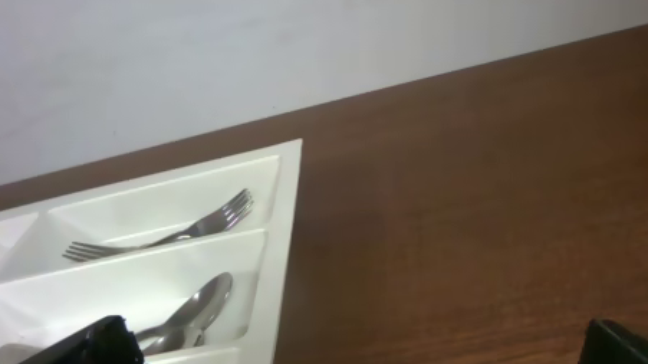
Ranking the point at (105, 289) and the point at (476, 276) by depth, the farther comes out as the point at (105, 289).
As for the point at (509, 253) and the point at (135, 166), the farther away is the point at (135, 166).
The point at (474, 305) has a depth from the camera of 291 millimeters.
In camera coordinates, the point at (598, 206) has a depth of 325 millimeters.
